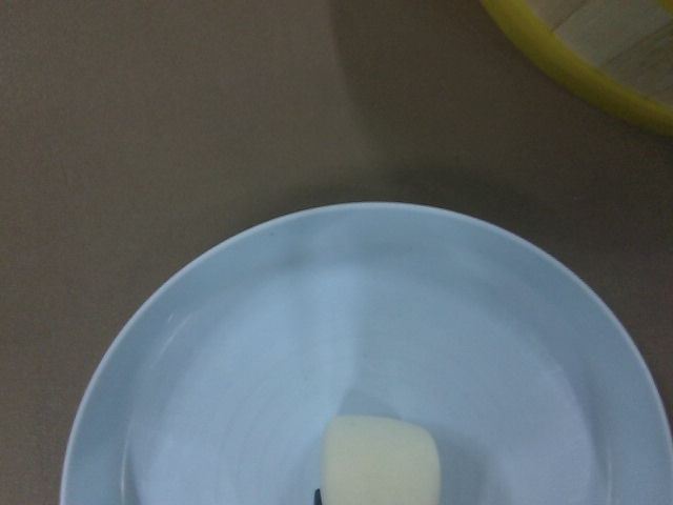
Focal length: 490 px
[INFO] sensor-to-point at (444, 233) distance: 15.8 cm.
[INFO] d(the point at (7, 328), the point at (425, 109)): 17.0 cm.
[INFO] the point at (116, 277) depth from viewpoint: 17.7 cm.
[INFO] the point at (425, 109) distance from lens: 17.5 cm.
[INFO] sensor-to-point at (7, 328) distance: 17.7 cm.
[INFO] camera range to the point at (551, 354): 16.8 cm.
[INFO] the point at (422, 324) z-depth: 16.9 cm.
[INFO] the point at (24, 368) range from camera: 17.7 cm.
